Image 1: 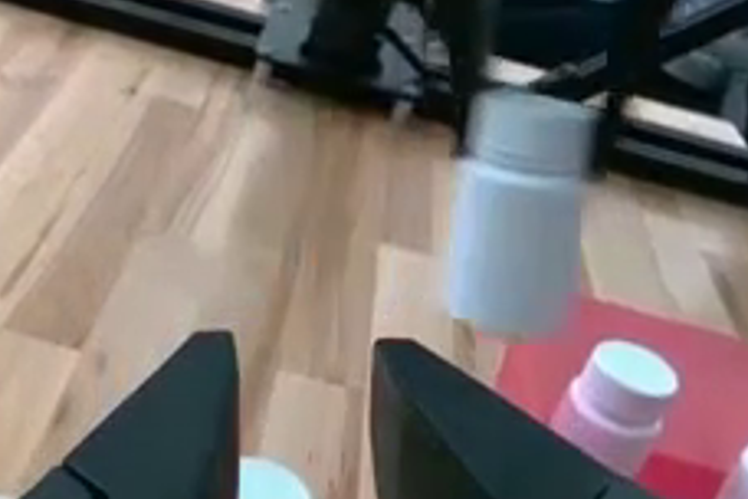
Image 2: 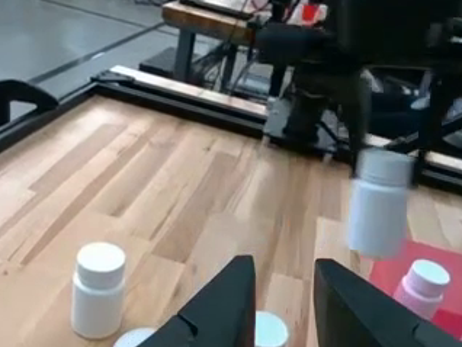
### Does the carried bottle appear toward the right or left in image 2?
Right.

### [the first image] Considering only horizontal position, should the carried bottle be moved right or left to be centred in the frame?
Left.

